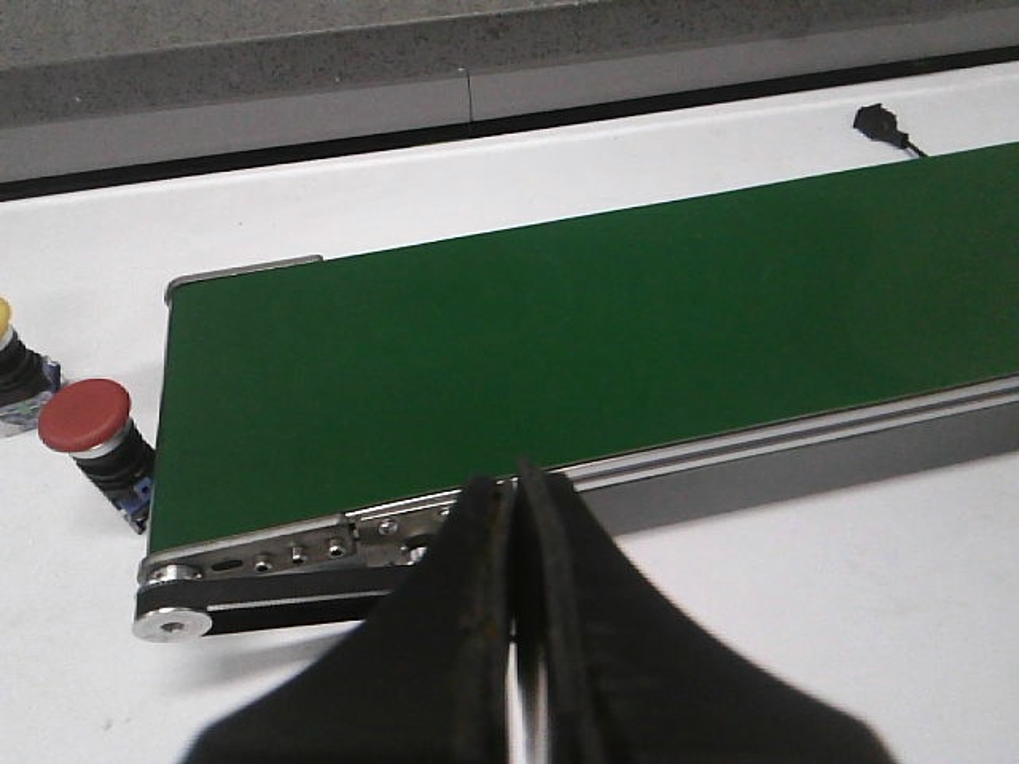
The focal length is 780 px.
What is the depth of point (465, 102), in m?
0.570
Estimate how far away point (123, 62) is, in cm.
49.6
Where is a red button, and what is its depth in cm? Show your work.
Position in the image: (89, 409)
Edge pixels: (40, 415), (128, 415)
Apparent size = 128 - 40 = 88 px
Actual size ~ 3.8 cm
Distance = focal length * actual size / apparent size = 780 * 3.8 / 88 = 33.7 cm
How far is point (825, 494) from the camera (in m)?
0.386
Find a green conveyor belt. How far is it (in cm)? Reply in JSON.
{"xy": [347, 382], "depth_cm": 35.5}
